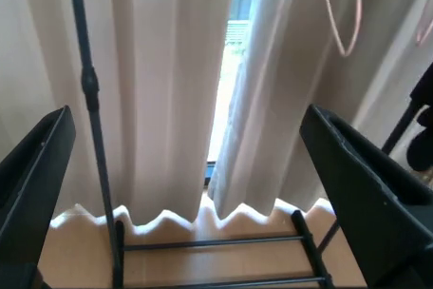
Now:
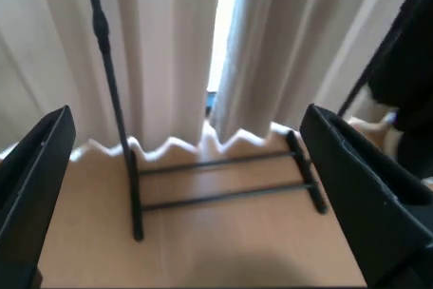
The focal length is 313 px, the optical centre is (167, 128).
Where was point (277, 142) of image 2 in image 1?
[282, 221]
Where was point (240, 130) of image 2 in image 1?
[242, 205]
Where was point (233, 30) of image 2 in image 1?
[236, 98]
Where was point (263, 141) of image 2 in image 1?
[267, 219]
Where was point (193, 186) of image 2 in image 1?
[186, 269]
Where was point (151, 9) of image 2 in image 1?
[149, 70]
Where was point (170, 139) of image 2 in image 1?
[163, 212]
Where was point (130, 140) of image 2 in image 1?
[119, 209]
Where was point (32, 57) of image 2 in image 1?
[19, 112]
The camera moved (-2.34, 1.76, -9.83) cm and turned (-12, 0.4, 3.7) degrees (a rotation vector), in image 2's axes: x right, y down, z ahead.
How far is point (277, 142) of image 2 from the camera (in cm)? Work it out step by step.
Same point in image 1: (282, 221)
Lens distortion: small
Corrected for the turn = (282, 221) rotated by (12, -0.4, -3.7) degrees = (279, 146)
Shift in y = 146 - 142 = 4 px, too small to triangulate
Estimated depth ≈ 147.1 cm
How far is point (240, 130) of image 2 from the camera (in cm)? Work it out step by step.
Same point in image 1: (242, 205)
Lens distortion: small
Corrected for the turn = (242, 205) rotated by (12, -0.4, -3.7) degrees = (240, 133)
Shift in y = 133 - 130 = 3 px, too small to triangulate
Estimated depth ≈ 150.0 cm
